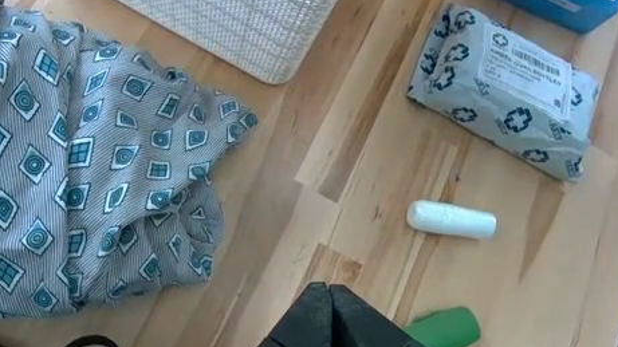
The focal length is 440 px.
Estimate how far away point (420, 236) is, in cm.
40.0
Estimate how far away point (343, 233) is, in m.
0.385
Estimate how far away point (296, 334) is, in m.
0.077
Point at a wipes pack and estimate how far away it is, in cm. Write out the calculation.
Pixel: (511, 91)
Edges: (425, 44), (587, 133)
Size in pixels = sqrt((587 - 425)^2 + (133 - 44)^2) = 185 px
Physical size ≈ 17.8 cm
Distance = focal length * physical size / size in pixels = 440 * 17.8 / 185 = 42.3 cm
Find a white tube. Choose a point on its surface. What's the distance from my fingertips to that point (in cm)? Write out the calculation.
Where the fingertips would meet: pixel (332, 307), depth ≈ 11.0 cm
White tube: pixel (440, 219), depth ≈ 38.4 cm
Forward = object depth - fingertip depth = 38.4 - 11.0 = 27.4 cm
Right of the fingertips ≈ 12.1 cm
Down from the fingertips ≈ -3.0 cm
Straight-line distance = sqrt(forward^2 + right^2 + down^2) = sqrt(27.4^2 + 12.1^2 + (-3.0)^2) = 30.1 cm
